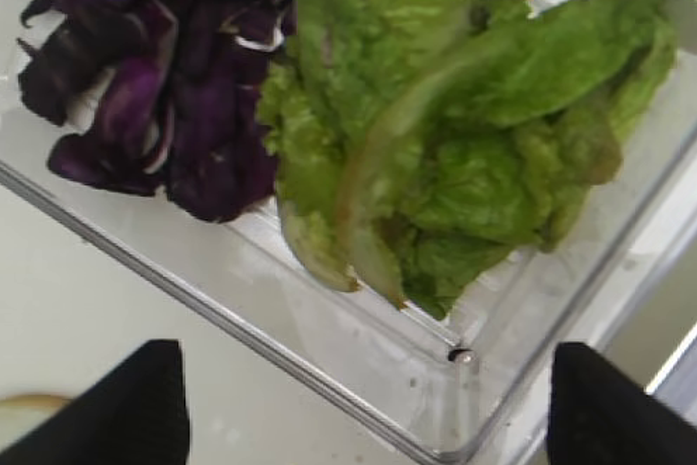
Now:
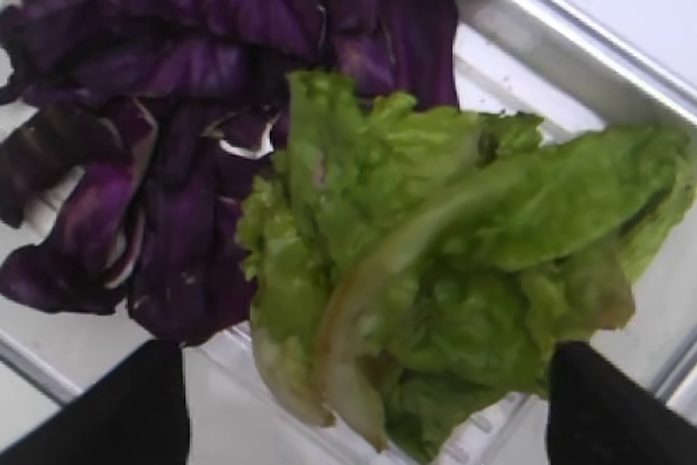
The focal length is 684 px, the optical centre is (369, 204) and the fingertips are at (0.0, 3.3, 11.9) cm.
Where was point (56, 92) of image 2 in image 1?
out of view
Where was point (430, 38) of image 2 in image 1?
out of view
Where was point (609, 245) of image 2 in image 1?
[596, 103]
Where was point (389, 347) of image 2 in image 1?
[401, 208]
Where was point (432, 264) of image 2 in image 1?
[434, 128]
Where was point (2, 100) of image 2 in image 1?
[37, 9]
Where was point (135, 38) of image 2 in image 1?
out of view
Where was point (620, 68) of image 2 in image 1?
out of view
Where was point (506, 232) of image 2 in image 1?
[500, 97]
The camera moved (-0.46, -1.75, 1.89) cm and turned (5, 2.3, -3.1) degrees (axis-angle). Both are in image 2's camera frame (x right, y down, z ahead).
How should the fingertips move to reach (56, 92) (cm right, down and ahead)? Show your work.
Same point in image 1: out of view, so can't triangulate
Estimated depth ≈ 18.2 cm
Right of the camera = (x - centre x) * depth / focal length = (56 - 369) * 18.2 / 684 = -8.3 cm
Down from the camera = (y - centre y) * depth / focal length = (92 - 204) * 18.2 / 684 = -3.0 cm
Offset = (right, down, depth) - fingertips = (-8.3, -3.0, 18.2) - (0.0, 3.3, 11.9) = (-8.3, -6.3, 6.3) cm
Is that point where the fingertips would close? no
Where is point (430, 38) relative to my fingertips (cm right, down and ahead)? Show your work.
Same point in image 1: out of view, so can't triangulate
Estimated depth ≈ 18.1 cm
Right of the camera = (x - centre x) * depth / focal length = (430 - 369) * 18.1 / 684 = 1.6 cm
Down from the camera = (y - centre y) * depth / focal length = (38 - 204) * 18.1 / 684 = -4.4 cm
Offset = (right, down, depth) - fingertips = (1.6, -4.4, 18.1) - (0.0, 3.3, 11.9) = (1.6, -7.7, 6.2) cm
Is that point where the fingertips would close? no
